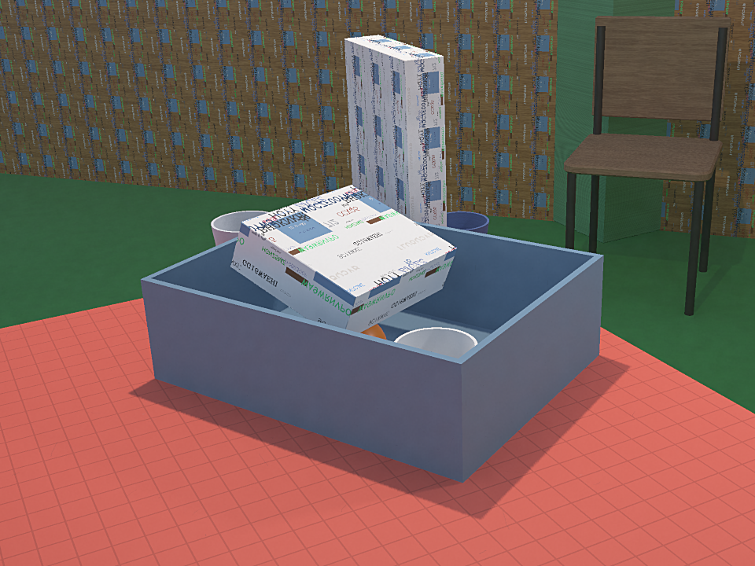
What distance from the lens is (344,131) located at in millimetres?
4225

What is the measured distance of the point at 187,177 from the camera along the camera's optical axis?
462.7 cm

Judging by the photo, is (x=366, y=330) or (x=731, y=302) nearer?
(x=366, y=330)

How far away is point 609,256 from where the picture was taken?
3.621 meters

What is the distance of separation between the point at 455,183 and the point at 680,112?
3.520ft

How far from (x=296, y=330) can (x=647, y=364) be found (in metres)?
0.402

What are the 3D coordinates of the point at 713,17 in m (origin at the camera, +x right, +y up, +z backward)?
(1.053, 0.832, -3.150)

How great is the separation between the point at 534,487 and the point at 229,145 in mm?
3753

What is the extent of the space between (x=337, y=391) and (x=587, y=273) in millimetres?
298

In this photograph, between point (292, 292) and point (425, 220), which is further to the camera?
point (425, 220)

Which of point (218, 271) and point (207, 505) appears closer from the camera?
point (207, 505)

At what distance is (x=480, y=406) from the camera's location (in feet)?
2.981

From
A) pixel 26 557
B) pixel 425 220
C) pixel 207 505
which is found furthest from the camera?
pixel 425 220

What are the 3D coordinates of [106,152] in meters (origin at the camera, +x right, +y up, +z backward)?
(-1.282, 0.616, -4.759)

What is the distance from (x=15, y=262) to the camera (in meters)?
3.836

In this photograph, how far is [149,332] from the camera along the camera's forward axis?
1.103 meters

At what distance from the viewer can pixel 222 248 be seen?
1168 millimetres

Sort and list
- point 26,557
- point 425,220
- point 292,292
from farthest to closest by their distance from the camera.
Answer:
point 425,220
point 292,292
point 26,557

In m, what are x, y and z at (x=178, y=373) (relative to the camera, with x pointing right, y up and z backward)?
(-0.218, -0.098, -1.098)

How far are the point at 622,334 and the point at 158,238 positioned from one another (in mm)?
1929

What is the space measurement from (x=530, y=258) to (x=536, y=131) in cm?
285.8

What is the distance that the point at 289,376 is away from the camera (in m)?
0.995

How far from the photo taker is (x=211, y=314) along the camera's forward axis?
1.032 meters
